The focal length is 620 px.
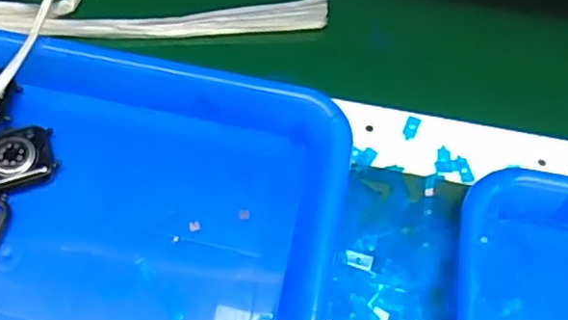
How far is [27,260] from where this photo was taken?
0.313 m

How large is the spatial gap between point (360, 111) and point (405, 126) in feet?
0.092

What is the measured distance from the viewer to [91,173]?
0.337 m

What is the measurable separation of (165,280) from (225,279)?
3.2 centimetres

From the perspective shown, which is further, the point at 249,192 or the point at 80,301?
the point at 249,192

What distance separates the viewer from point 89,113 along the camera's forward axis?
1.138 ft

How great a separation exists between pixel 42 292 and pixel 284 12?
9.07 inches

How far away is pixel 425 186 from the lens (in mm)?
366

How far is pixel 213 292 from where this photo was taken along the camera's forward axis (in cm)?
31.8

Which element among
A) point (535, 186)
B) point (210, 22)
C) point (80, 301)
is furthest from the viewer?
point (210, 22)

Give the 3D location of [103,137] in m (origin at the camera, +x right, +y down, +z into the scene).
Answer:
(-0.103, -0.013, 0.344)

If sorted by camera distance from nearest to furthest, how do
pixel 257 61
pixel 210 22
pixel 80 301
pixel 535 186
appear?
1. pixel 80 301
2. pixel 535 186
3. pixel 210 22
4. pixel 257 61

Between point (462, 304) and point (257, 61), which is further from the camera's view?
point (257, 61)

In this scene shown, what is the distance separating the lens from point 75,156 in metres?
0.340

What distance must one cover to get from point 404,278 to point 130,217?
150mm

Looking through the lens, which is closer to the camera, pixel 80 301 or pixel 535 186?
pixel 80 301

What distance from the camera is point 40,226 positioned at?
32.1cm

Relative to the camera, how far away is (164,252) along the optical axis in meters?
0.323

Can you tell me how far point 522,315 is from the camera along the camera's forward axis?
33.3 centimetres

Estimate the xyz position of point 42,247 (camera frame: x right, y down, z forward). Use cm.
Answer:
(-13.0, 4.7, 31.7)

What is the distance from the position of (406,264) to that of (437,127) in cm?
9.1

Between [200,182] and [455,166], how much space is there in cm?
14.6

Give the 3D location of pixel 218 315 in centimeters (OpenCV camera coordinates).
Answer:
(-3.4, 8.0, 31.2)
